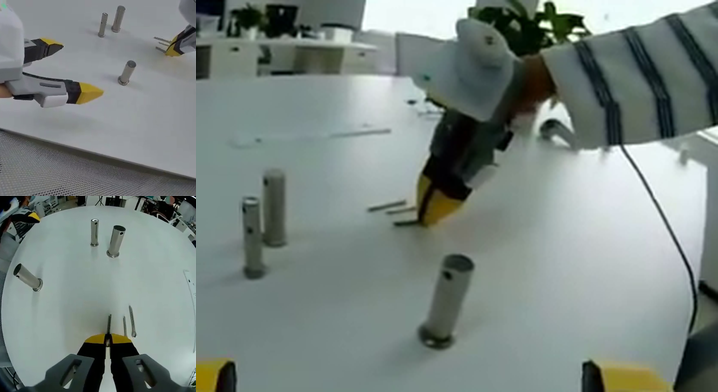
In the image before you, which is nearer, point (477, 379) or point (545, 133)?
point (477, 379)

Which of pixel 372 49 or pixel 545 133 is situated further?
pixel 372 49

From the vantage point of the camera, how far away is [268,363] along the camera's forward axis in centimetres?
17.8

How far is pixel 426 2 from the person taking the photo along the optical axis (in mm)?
3382

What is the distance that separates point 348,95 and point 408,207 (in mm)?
599

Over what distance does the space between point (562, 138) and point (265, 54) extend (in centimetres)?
432.5

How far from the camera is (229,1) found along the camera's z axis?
3842 millimetres

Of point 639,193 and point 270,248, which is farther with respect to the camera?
point 639,193

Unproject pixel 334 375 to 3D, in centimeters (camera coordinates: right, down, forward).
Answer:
(-7.0, 10.7, 18.8)

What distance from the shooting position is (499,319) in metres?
0.274

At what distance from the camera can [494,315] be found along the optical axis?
275 mm

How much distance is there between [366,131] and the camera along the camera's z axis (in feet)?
2.054

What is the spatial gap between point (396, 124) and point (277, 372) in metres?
0.594

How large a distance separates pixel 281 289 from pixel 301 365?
72 millimetres

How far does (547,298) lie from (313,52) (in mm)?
3791

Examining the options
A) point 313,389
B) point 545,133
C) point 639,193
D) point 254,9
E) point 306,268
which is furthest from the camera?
point 254,9

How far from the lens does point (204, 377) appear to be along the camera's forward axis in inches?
2.84

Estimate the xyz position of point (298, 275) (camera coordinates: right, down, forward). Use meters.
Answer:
(-0.122, 0.062, 0.256)

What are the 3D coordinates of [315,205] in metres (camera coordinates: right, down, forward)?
(-0.148, 0.010, 0.359)

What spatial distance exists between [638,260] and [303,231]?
0.397m

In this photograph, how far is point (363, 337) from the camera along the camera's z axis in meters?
0.221

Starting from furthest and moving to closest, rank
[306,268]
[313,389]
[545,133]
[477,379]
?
1. [545,133]
2. [306,268]
3. [477,379]
4. [313,389]

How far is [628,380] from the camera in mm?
95
